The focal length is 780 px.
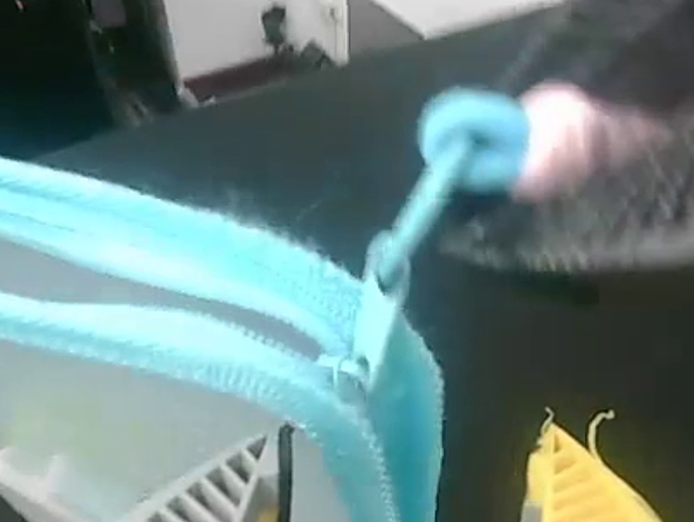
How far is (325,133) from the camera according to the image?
1.779 feet

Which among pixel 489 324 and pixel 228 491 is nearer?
pixel 228 491

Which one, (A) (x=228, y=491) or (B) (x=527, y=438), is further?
(B) (x=527, y=438)

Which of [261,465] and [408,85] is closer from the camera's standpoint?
[261,465]

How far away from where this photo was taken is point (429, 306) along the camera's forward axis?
0.412m

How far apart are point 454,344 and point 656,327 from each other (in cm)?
10.0

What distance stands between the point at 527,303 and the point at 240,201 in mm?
192

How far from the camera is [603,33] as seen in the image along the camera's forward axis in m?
0.124

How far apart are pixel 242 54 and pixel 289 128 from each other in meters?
1.295

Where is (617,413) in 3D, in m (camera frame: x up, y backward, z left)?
(-0.069, -0.350, -0.122)

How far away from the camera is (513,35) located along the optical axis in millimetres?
609

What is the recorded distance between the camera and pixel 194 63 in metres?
1.784

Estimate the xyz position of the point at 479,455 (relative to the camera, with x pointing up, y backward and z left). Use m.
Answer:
(-0.086, -0.342, -0.058)

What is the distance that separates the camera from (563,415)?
0.353 meters

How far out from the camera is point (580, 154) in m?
0.117

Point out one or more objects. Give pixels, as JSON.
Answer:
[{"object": "blue pull cord", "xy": [468, 137]}, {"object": "zip slider", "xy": [375, 311]}]

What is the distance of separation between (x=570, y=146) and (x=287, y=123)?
45.2 centimetres

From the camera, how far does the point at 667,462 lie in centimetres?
33.1
